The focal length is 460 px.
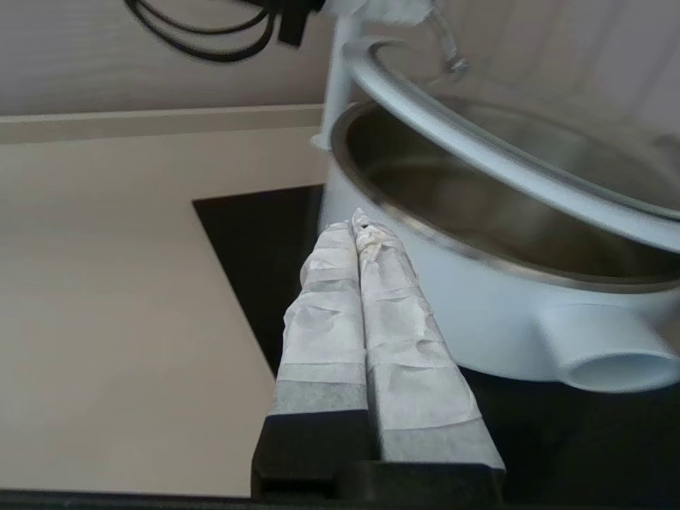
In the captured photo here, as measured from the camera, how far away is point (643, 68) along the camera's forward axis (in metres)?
0.516

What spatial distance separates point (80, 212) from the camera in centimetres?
44.8

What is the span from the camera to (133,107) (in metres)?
0.619

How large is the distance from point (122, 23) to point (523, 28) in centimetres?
52.9

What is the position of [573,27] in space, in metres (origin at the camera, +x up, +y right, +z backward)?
(0.282, 0.289, -0.577)

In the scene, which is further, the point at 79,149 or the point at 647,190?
the point at 79,149

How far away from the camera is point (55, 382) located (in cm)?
30.3

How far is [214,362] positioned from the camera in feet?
1.106

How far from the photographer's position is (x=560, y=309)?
0.302 metres

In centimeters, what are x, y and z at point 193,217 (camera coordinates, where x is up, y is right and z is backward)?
(3.9, -15.3, -47.1)

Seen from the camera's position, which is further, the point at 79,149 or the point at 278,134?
the point at 278,134

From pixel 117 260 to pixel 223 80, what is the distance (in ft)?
1.180

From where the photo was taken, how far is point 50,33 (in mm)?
536

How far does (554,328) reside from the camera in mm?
293

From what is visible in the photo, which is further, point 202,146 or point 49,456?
point 202,146

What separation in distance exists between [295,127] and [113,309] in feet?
1.384

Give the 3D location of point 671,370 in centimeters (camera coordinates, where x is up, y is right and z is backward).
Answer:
(-7.1, 20.4, -28.8)

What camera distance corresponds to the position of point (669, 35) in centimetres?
49.3

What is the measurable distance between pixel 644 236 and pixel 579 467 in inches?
6.35

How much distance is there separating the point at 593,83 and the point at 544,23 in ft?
0.370

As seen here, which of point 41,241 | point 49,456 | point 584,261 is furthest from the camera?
point 584,261

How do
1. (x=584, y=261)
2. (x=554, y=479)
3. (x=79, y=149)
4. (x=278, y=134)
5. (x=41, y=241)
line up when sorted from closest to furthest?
(x=554, y=479) → (x=41, y=241) → (x=584, y=261) → (x=79, y=149) → (x=278, y=134)

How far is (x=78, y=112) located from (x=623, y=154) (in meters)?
0.657
